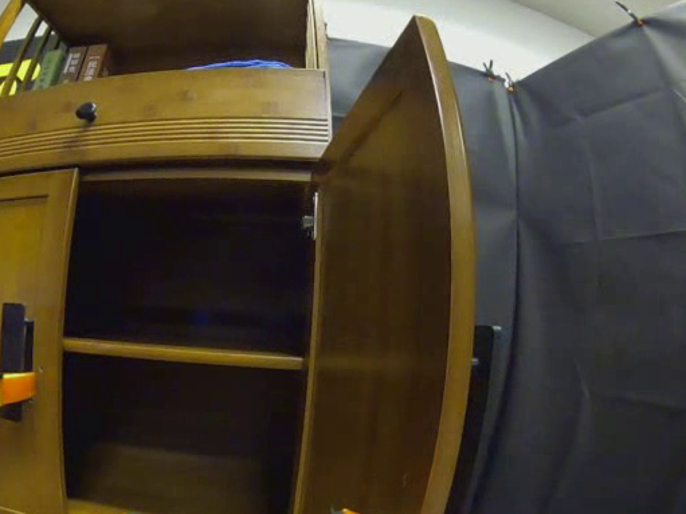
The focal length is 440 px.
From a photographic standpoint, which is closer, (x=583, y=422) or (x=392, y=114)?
(x=392, y=114)

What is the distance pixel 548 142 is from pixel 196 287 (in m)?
1.042

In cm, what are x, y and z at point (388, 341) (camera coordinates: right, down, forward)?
(2.5, 4.9, 22.3)

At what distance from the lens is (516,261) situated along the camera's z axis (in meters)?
1.150

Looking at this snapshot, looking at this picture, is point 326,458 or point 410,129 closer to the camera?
point 410,129

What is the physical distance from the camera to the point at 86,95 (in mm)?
451

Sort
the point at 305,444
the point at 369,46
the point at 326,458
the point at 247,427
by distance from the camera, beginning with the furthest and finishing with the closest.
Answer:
the point at 369,46, the point at 247,427, the point at 305,444, the point at 326,458

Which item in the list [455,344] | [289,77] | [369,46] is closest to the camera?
[455,344]

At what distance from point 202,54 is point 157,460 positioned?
1.031 metres

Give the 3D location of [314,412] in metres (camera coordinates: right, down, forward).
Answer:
(-0.022, 0.167, 0.384)

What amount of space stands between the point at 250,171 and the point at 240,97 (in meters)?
0.111

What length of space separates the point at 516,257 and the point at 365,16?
1.045 m

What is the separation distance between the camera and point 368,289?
0.881ft

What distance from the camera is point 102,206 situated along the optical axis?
0.576 meters

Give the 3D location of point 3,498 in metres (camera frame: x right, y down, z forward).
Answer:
(-0.412, 0.337, 0.328)

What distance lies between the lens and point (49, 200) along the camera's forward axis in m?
0.415

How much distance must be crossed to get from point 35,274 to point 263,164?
297mm

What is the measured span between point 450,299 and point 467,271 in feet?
0.046

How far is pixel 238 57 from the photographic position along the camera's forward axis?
0.914 metres

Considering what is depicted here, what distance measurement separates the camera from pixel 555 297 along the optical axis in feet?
3.292

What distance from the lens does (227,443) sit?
28.10 inches

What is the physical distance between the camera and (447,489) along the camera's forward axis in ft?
0.479

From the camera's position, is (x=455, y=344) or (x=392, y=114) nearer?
(x=455, y=344)
